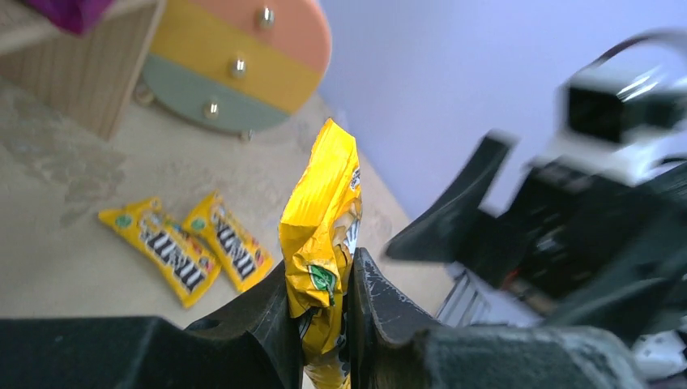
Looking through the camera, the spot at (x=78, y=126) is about 40.0 centimetres away.
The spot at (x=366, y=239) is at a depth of 63.7 centimetres.
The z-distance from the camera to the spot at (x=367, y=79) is 77.9 centimetres.
